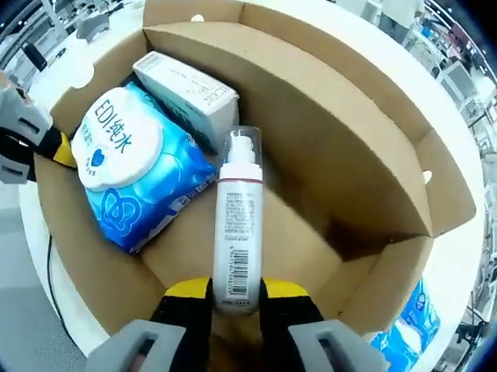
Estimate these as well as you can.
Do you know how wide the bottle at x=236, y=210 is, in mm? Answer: About 27 mm.
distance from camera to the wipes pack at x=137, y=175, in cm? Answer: Depth: 10.3 cm.
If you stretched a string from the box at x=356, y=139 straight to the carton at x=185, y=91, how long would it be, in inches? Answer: About 4.2 in, straight-line.
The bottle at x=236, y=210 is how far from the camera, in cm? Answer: It's about 10.3 cm away.
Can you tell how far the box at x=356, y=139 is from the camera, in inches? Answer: Its depth is about 2.7 in.
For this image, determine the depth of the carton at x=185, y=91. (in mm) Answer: Roughly 109 mm from the viewpoint.
